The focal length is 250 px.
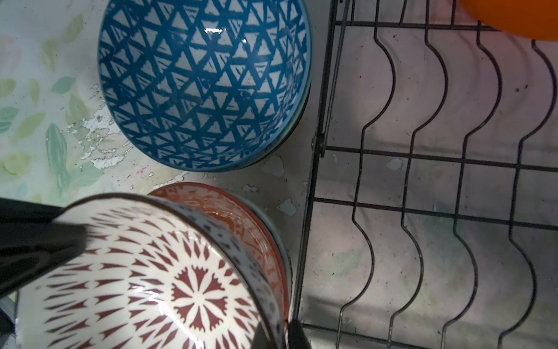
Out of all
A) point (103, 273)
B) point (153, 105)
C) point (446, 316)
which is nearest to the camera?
point (103, 273)

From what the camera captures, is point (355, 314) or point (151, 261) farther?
point (355, 314)

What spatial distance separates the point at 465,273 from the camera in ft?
0.597

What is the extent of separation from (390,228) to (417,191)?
0.108ft

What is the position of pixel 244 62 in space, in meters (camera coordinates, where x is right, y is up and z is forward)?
(-0.025, 0.074, 0.183)

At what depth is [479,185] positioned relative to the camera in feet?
0.602

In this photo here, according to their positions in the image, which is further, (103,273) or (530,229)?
(530,229)

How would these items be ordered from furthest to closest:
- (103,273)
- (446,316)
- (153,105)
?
(446,316) > (153,105) > (103,273)

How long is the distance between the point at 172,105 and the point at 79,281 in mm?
108

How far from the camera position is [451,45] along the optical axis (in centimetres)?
19.6

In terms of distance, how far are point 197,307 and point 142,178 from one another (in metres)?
0.150

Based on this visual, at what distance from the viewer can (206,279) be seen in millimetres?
127

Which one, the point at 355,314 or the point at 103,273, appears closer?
the point at 103,273

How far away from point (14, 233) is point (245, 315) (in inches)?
3.59

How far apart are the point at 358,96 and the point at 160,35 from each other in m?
0.147

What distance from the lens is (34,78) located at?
25.9cm

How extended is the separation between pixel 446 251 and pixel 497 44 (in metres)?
0.148

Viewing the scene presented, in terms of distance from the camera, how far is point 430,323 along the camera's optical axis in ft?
0.601

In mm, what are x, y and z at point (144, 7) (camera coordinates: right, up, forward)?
(-80, 92, 154)

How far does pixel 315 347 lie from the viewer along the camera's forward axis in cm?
19.7

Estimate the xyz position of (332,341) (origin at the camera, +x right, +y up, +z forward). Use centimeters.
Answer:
(4.3, -12.8, 19.5)

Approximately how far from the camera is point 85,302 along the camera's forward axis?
11.8 centimetres

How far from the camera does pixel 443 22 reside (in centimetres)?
19.8
